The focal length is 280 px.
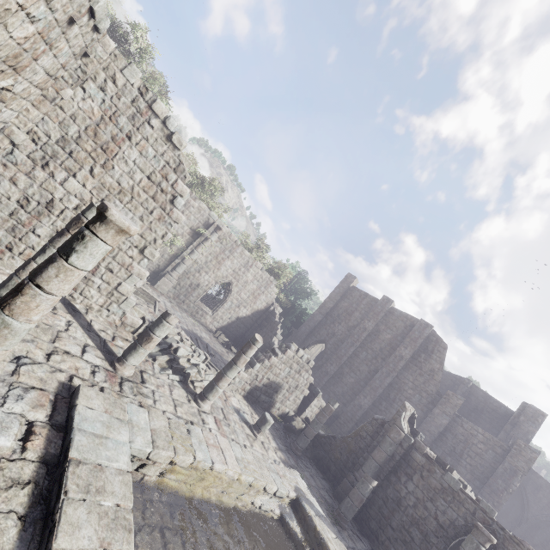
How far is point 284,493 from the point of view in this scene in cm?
939

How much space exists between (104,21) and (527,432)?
36257mm

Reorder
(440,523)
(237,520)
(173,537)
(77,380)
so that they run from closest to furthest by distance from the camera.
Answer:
(173,537)
(77,380)
(237,520)
(440,523)

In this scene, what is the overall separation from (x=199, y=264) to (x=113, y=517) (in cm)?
1813

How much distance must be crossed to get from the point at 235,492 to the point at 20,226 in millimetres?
10229

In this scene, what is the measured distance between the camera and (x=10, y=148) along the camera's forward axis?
773 centimetres

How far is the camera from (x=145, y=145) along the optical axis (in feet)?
30.4

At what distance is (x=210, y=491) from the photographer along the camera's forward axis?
751 cm

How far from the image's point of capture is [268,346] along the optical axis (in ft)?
76.5

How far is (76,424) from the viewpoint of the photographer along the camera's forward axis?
524 cm

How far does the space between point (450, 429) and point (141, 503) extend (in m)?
24.8

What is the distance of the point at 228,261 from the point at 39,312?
61.9 feet

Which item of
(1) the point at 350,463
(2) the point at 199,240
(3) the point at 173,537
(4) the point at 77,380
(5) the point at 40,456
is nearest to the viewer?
(5) the point at 40,456

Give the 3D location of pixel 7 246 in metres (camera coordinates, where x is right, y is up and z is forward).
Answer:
(-8.11, 0.87, 8.33)

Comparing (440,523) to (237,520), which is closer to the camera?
(237,520)

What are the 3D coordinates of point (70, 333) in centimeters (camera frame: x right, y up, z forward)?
(-597, -170, 805)

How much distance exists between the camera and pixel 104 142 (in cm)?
872

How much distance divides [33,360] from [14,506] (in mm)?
3217

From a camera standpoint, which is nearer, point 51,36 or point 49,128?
point 51,36

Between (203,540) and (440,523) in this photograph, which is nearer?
(203,540)

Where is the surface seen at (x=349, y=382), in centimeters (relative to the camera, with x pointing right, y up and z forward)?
(727, -1055, 2689)

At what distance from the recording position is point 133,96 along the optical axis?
8727 mm

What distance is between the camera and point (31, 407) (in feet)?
17.1
